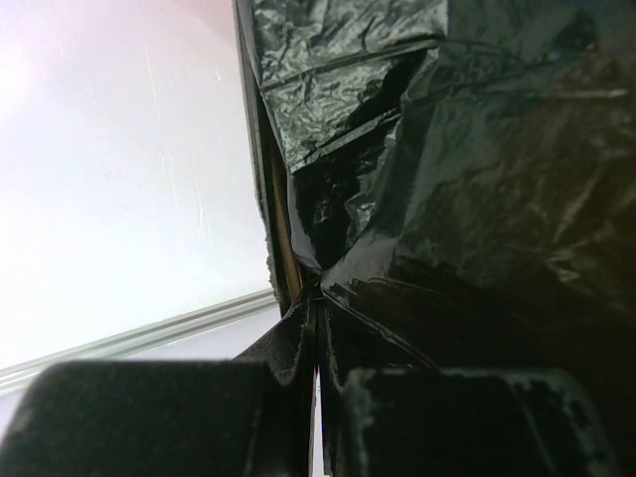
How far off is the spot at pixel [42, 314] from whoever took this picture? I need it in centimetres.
~57.7 cm

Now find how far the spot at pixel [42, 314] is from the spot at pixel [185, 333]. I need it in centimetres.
~21.5 cm

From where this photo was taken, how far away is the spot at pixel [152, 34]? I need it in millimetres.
~448 mm

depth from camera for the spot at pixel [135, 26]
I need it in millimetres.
~437 mm

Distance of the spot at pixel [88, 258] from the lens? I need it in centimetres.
~56.5 cm

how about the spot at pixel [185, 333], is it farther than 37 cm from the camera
yes

